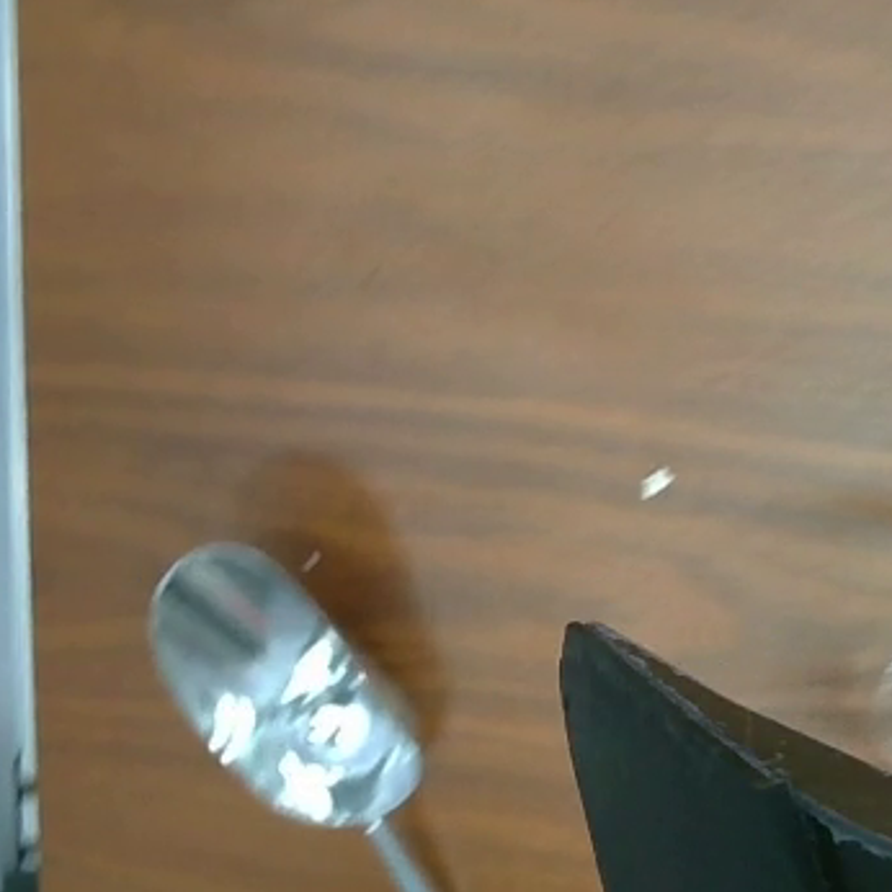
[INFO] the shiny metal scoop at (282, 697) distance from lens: 32.1 centimetres
